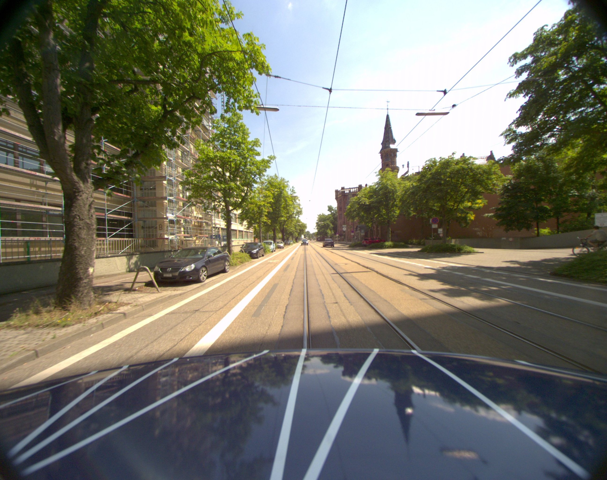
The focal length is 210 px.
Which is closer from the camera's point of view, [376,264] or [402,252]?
[376,264]

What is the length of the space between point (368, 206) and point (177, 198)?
78.9 ft

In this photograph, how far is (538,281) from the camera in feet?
23.8

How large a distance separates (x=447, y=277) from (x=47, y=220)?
2435cm

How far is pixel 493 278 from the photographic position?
7754mm

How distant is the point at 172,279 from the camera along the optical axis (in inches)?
297

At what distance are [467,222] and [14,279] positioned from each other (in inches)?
1518

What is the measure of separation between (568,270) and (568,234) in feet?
68.6

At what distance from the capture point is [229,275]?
1120 centimetres

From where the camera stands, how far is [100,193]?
5087mm

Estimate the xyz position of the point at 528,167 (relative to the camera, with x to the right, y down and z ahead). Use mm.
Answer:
(24675, -8169, 23475)

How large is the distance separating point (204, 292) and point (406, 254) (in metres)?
17.1

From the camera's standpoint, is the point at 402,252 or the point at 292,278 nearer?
the point at 292,278

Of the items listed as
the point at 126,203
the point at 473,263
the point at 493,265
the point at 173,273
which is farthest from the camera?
the point at 126,203

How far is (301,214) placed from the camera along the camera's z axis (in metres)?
50.3

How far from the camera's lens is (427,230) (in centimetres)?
3849

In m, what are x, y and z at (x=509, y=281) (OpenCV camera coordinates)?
(7.18, 1.36, 7.45)

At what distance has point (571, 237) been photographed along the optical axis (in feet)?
66.1

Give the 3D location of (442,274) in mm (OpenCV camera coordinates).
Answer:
(5843, 1362, 9076)

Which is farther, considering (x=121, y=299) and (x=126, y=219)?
(x=126, y=219)

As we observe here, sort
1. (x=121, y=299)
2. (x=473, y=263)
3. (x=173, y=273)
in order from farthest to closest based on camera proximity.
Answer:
(x=473, y=263), (x=173, y=273), (x=121, y=299)

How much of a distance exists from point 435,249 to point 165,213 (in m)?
26.5

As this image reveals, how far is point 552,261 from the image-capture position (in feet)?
36.5
